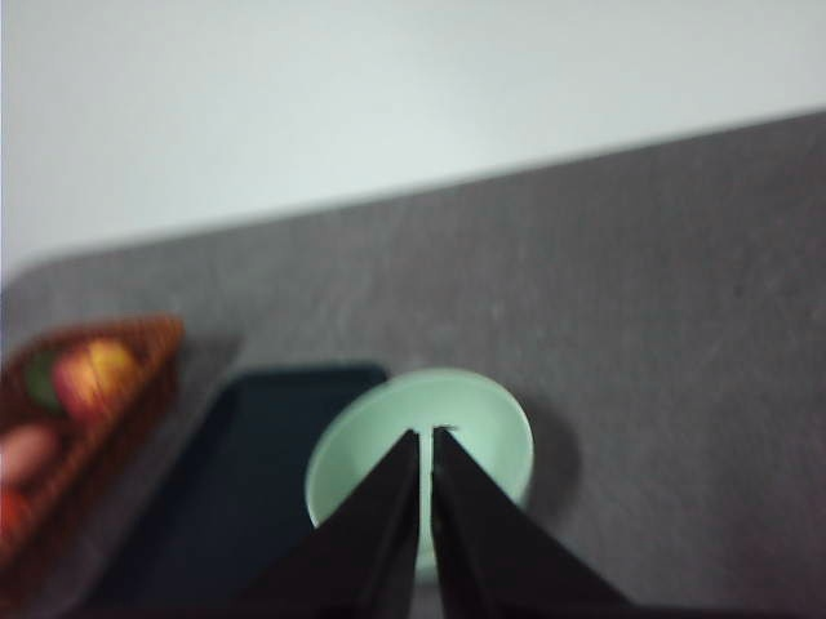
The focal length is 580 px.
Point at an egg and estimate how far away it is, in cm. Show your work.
Pixel: (30, 448)
Opposite edges: (30, 424), (30, 481)
Apparent size = 481 − 424 = 57 px
True size ≈ 4.8 cm
Distance from the camera = focal length × true size ÷ apparent size = 580 × 4.8 ÷ 57 = 48.8 cm
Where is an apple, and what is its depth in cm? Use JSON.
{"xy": [93, 370], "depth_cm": 48.7}
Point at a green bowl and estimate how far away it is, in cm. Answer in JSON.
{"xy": [422, 400], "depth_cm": 39.7}
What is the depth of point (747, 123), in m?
0.639
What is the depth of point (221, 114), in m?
0.752
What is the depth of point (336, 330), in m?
0.561
